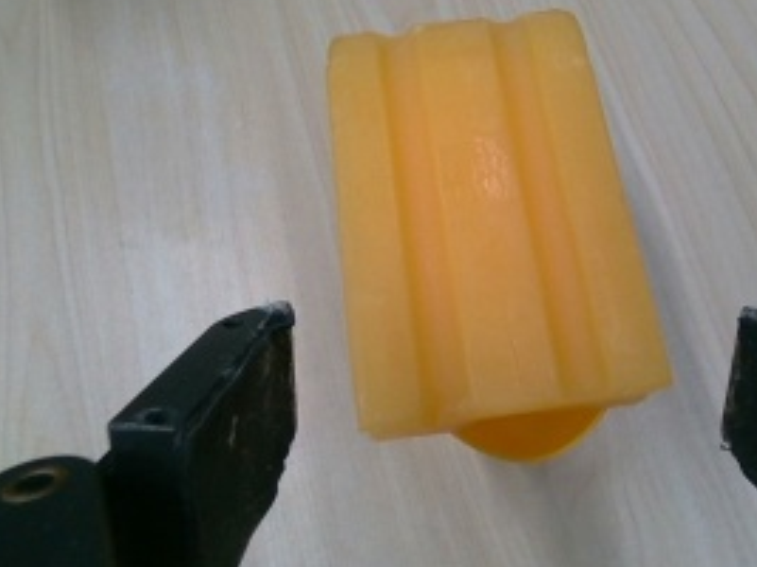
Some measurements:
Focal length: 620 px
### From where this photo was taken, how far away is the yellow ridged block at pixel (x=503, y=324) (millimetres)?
139 mm

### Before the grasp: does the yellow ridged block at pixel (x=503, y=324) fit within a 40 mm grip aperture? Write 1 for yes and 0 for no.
0

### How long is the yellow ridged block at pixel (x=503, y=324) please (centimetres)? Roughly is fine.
12 cm

